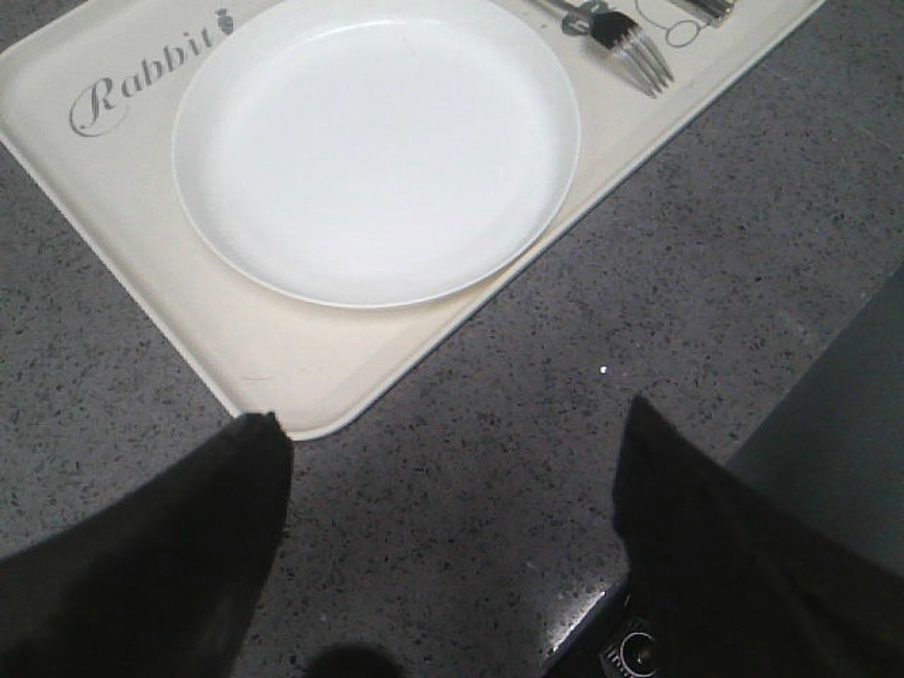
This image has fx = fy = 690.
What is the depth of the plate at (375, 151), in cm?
31.3
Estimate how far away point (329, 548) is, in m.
0.259
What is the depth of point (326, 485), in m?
0.269
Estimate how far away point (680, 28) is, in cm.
36.5
